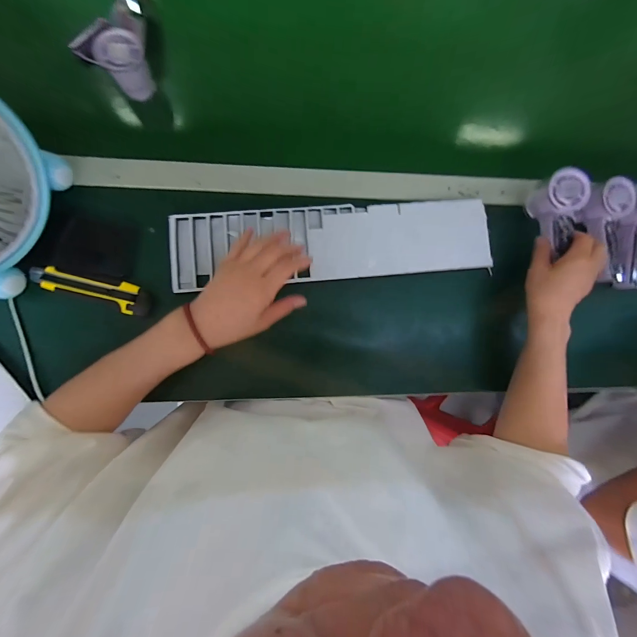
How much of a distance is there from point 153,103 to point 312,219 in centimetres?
30.7

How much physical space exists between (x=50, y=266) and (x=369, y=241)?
43.7 centimetres

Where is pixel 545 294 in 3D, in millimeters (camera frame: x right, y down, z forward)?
(303, -32, 392)

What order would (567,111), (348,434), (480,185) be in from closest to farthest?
(348,434), (480,185), (567,111)

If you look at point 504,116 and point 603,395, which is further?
point 504,116

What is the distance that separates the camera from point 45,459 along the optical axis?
0.887ft

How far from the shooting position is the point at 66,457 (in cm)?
27.9

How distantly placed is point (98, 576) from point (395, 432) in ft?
0.988

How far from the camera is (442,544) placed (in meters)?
0.225

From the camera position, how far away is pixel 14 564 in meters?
0.202

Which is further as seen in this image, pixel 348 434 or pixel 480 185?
pixel 480 185

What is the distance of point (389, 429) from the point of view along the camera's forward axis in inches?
14.63

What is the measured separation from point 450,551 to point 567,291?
1.134 feet

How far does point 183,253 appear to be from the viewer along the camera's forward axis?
410 millimetres

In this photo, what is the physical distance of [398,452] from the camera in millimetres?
323

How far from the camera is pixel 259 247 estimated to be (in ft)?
1.083

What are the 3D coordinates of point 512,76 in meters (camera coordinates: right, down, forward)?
(0.626, -0.781, 0.946)

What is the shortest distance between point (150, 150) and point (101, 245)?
0.431 metres

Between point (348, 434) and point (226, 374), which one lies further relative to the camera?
point (226, 374)

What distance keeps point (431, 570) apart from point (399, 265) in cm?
35.1

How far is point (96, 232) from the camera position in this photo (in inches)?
16.63

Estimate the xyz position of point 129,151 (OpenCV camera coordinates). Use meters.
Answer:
(-0.441, -0.390, 0.686)

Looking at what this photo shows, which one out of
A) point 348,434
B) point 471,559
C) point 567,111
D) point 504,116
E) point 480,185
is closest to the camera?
point 471,559
